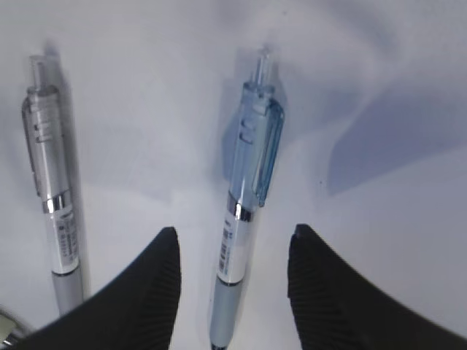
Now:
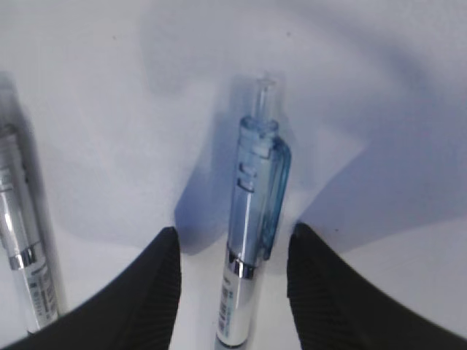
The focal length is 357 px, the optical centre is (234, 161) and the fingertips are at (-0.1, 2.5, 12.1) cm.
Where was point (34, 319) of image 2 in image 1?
[59, 261]
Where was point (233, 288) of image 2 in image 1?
[232, 229]
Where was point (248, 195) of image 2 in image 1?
[248, 146]
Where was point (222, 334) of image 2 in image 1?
[221, 272]
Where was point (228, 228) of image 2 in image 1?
[230, 175]
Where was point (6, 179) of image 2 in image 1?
[46, 131]
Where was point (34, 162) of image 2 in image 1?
[69, 120]
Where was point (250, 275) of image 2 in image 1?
[247, 218]
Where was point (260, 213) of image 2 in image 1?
[257, 162]
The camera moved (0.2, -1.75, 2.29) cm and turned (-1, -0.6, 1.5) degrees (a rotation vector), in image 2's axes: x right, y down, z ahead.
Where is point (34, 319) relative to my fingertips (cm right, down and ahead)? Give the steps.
Same point in image 1: (59, 261)
Lens distortion: small
Corrected for the turn = (59, 261) rotated by (1, 0.6, -1.5) degrees = (67, 258)
Shift in y = 258 - 319 = -61 px
Pixels from centre = 258 - 161 = 97 px
Depth = (focal length · move down - pixels from centre · move ahead) / shift = (357 · (-1.75) - 97 · 2.29) / (-61) = (-624.75 - 222.13) / (-61) = -846.88 / (-61) = 13.9 cm
Right of the camera = (x - centre x) · depth / focal length = (34 - 234) · 13.9 / 357 = -7.8 cm
Down from the camera = (y - centre y) · depth / focal length = (319 - 161) · 13.9 / 357 = 6.2 cm
Offset = (right, down, depth) - fingertips = (-7.8, 6.2, 13.9) - (-0.1, 2.5, 12.1) = (-7.7, 3.7, 1.8) cm
Is that point where the fingertips would close? no
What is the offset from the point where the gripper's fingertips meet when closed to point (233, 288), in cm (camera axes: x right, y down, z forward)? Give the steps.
Same point in image 1: (232, 229)
Lens distortion: small
Corrected for the turn = (232, 229) rotated by (1, 0.6, -1.5) degrees = (237, 223)
Shift in y = 223 - 288 = -65 px
Pixels from centre = 223 - 161 = 62 px
Depth = (focal length · move down - pixels from centre · move ahead) / shift = (357 · (-1.75) - 62 · 2.29) / (-65) = (-624.75 - 141.98) / (-65) = -766.73 / (-65) = 11.8 cm
Right of the camera = (x - centre x) · depth / focal length = (233 - 234) · 11.8 / 357 = 0.0 cm
Down from the camera = (y - centre y) · depth / focal length = (288 - 161) · 11.8 / 357 = 4.2 cm
Offset = (right, down, depth) - fingertips = (0.0, 4.2, 11.8) - (-0.1, 2.5, 12.1) = (0.1, 1.7, -0.3) cm
Is that point where the fingertips would close? maybe
